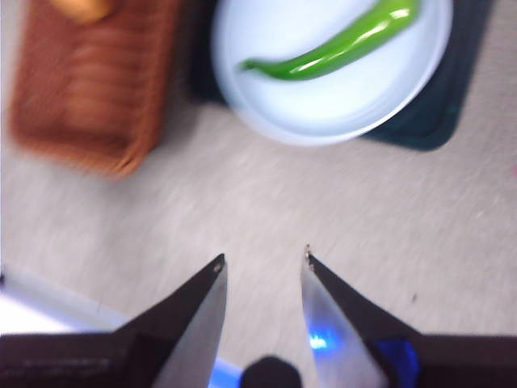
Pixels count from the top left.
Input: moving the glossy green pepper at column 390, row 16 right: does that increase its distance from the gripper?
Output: yes
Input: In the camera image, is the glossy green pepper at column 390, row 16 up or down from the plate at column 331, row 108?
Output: up
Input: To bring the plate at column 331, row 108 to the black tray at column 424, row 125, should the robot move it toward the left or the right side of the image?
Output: right
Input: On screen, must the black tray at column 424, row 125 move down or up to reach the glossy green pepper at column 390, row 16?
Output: up
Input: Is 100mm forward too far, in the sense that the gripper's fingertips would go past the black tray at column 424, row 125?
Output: no
